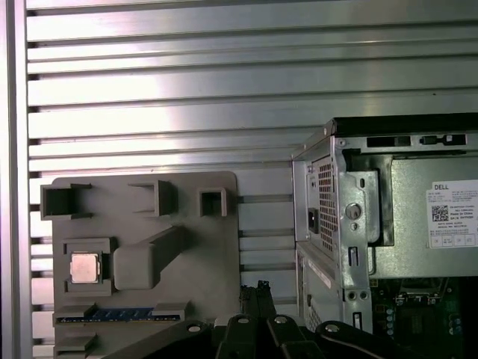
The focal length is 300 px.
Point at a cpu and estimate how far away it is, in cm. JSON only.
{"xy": [84, 268], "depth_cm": 33.0}
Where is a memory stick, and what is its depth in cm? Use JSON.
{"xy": [120, 315], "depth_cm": 32.5}
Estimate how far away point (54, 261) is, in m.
0.345
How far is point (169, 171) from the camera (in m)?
0.352
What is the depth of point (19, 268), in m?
0.353
